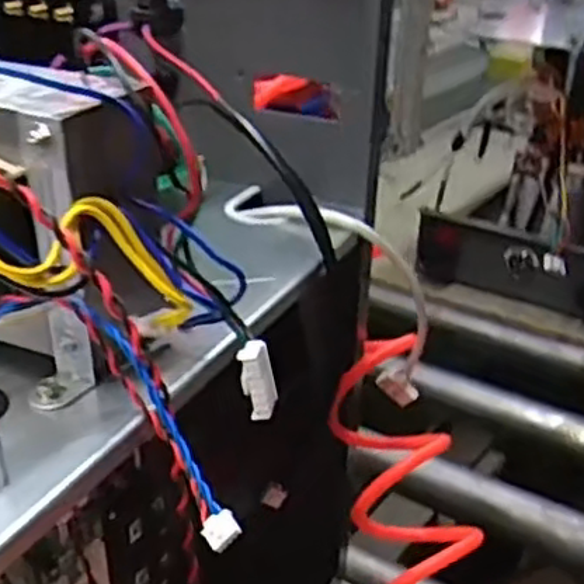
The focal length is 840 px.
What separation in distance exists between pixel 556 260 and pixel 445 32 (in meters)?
1.592

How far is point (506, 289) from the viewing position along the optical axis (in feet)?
3.369

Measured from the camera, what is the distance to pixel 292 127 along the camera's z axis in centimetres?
48.8

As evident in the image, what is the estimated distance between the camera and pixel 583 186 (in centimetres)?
102.0

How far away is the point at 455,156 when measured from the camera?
3.887 ft

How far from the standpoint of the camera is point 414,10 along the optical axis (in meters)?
1.408

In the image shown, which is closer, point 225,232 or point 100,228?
point 100,228

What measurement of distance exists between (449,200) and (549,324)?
0.935ft

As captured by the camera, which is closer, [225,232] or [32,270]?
[32,270]

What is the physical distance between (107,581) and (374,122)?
26.7 cm

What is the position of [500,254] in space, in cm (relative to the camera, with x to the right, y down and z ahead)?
(25.0, -4.1, 103.1)

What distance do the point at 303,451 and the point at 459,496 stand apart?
0.270 m

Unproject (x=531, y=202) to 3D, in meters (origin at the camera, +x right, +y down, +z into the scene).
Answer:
(0.285, -0.102, 1.033)

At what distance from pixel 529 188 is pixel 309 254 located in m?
0.657

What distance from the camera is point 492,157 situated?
116.9cm

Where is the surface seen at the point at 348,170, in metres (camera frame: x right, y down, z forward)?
(0.031, -0.064, 0.473)

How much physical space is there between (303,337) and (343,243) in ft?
0.314

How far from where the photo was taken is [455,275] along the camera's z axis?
1062mm

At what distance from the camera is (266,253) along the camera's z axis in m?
0.450

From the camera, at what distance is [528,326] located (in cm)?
100.3
